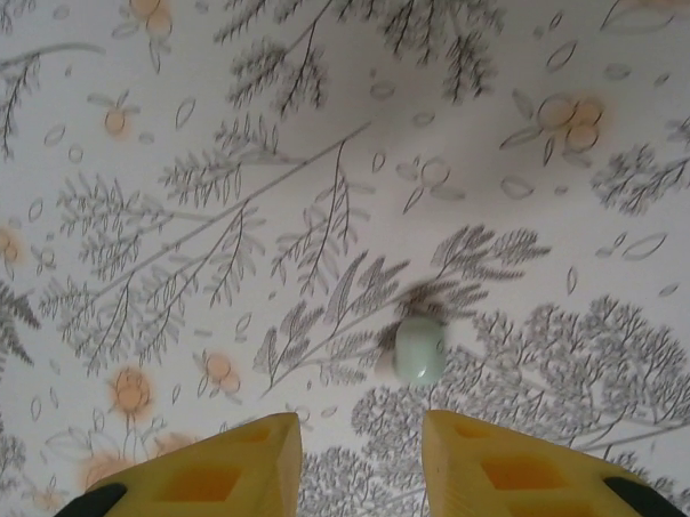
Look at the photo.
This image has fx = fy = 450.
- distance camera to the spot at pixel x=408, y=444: 15 cm
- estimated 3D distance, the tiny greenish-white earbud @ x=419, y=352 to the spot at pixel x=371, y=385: 3 cm
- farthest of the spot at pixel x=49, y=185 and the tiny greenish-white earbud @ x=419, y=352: the spot at pixel x=49, y=185
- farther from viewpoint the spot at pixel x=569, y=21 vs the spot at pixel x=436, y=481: the spot at pixel x=569, y=21
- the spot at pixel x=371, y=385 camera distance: 15 cm
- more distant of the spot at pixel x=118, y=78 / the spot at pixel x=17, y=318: the spot at pixel x=17, y=318
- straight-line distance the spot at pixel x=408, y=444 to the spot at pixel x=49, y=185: 17 cm
